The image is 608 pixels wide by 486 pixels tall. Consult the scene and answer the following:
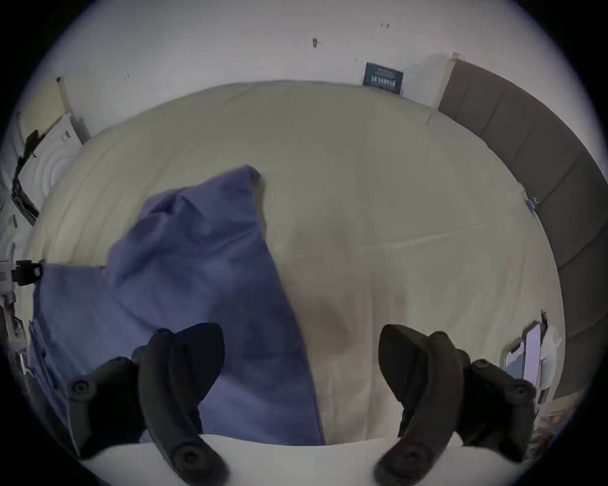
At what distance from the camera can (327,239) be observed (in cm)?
14.8

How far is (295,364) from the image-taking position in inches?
4.13

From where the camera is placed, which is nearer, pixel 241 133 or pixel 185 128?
pixel 241 133

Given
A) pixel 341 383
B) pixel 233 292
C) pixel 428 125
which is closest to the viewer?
pixel 341 383

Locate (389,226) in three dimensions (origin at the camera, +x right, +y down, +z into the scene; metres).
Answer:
(0.080, -0.016, 0.158)

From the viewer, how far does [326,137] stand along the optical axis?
0.773ft

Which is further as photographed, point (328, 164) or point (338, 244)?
point (328, 164)

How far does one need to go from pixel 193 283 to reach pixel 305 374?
0.11 m

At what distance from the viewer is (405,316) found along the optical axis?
11.8cm

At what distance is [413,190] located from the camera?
7.29 inches

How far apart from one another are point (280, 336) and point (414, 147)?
13.10 inches

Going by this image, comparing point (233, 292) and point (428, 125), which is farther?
point (428, 125)

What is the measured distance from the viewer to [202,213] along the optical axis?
0.15 m

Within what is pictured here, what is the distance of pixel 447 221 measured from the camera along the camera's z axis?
0.17m

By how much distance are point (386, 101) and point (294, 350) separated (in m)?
0.65

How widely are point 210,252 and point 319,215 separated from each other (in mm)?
101

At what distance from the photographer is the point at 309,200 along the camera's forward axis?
6.67 inches

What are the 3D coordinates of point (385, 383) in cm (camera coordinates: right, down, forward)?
(5.8, 10.0, 9.4)

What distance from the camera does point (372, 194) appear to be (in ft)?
0.58

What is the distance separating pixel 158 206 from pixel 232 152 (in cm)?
11.8

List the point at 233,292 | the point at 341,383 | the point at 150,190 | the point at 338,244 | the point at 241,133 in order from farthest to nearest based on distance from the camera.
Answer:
the point at 241,133 > the point at 150,190 > the point at 338,244 > the point at 233,292 > the point at 341,383

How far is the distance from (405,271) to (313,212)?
9.7 cm

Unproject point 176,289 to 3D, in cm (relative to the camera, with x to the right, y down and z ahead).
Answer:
(-10.6, 3.9, 12.2)
